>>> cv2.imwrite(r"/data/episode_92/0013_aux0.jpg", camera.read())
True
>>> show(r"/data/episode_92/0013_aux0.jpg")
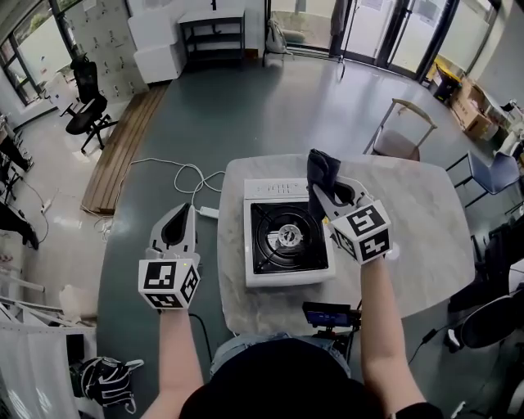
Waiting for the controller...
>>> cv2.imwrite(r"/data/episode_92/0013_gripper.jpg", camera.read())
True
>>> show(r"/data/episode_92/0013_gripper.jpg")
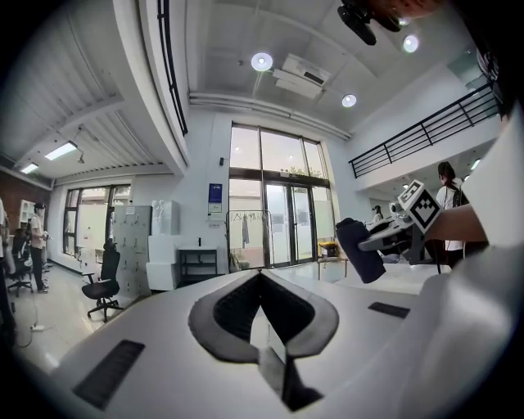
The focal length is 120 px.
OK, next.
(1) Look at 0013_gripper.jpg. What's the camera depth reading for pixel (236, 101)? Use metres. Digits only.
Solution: 2.73
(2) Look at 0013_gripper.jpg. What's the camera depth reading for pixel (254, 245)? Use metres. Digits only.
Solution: 2.82
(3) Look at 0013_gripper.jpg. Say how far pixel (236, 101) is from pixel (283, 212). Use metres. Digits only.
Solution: 3.38
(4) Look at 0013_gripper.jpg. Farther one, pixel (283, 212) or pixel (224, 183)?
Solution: pixel (283, 212)
